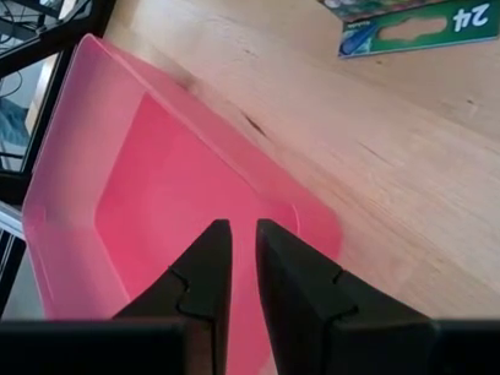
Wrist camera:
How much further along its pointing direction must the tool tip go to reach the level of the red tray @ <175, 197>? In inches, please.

about 7 inches

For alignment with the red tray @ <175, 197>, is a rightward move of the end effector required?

no

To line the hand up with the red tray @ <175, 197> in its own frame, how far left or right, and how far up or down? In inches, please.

1 inch to the left / 3 inches down

